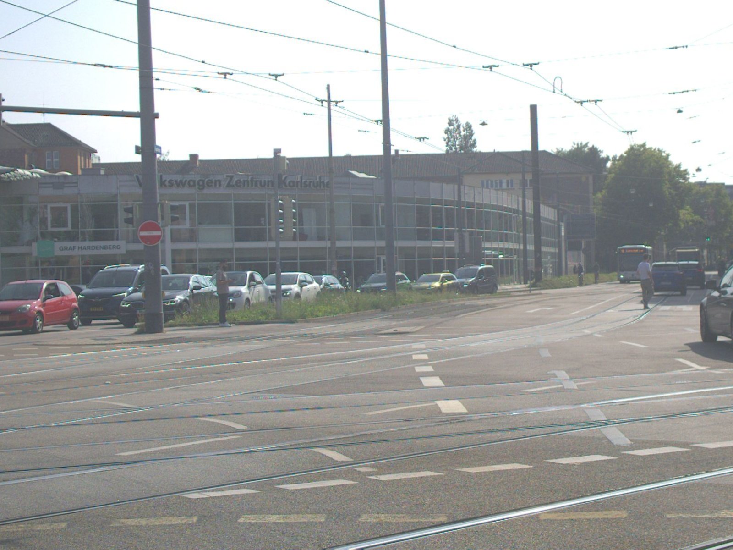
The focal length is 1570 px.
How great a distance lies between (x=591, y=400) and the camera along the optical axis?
16646 mm

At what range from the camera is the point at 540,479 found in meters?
10.8

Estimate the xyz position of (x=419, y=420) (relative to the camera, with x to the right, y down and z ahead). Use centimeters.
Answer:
(51, 139, 1510)

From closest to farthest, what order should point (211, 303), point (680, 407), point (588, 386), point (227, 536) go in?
point (227, 536)
point (680, 407)
point (588, 386)
point (211, 303)

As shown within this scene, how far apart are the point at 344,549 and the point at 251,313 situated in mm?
36434

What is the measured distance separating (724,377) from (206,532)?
12.3 m

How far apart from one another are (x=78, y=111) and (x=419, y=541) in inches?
1251

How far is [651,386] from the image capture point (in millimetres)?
18667

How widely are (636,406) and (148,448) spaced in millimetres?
5496

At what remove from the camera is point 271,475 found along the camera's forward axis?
11.3 m

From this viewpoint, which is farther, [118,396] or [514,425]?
[118,396]

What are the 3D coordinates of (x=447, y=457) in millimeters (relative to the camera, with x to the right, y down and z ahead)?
(629, 1405, 12190)

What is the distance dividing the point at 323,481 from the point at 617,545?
10.4ft

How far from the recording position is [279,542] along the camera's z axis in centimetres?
845

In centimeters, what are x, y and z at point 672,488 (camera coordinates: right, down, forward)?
(201, 140, 1032)

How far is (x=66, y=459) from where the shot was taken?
40.9 feet

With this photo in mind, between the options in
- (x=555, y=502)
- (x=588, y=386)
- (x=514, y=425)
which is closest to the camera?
(x=555, y=502)

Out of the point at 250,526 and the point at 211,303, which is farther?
the point at 211,303

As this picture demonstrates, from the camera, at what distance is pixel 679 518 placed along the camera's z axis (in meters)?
8.96

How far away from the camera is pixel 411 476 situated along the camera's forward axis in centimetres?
1110

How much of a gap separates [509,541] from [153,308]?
36.4 metres

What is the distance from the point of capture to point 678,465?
1122 cm

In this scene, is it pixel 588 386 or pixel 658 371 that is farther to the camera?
pixel 658 371
